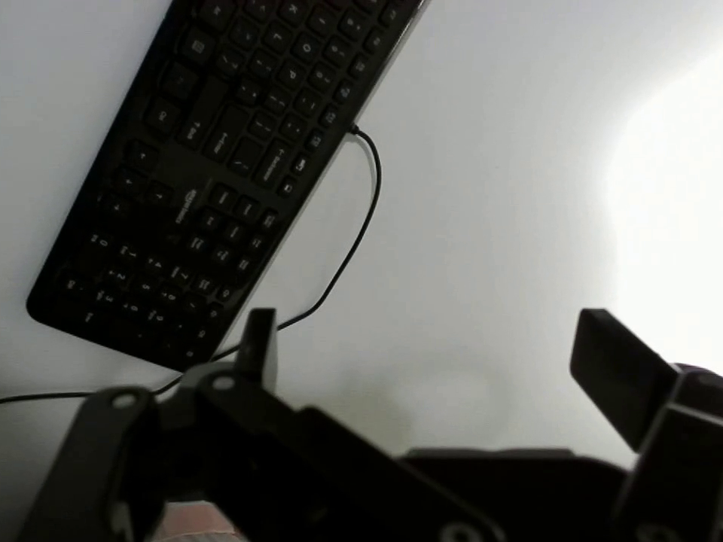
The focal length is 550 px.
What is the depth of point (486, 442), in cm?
62.5
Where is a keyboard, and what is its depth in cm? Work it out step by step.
Pixel: (258, 74)
Endpoints: (124, 99), (303, 203)
Apparent size = √((303 − 124)² + (203 − 99)²) = 207 px
Physical size ≈ 13.5 cm
Distance = focal length × physical size / apparent size = 550 × 13.5 / 207 = 35.9 cm
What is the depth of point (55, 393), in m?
0.427
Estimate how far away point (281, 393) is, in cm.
50.3
